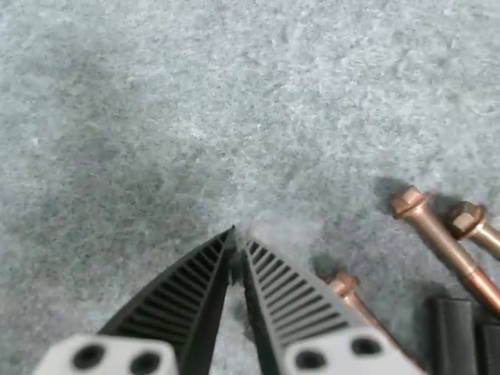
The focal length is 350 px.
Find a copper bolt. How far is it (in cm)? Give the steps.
Location: (467, 216)
Opposite edges: (472, 239), (485, 209)
Size in pixels = sqrt((485 - 472)**2 + (239 - 209)**2) = 33 px
Actual size ~ 1.5 cm
Depth = focal length * actual size / size in pixels = 350 * 1.5 / 33 = 15.9 cm
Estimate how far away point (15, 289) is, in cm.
17.5
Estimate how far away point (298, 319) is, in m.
0.087
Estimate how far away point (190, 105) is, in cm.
20.0
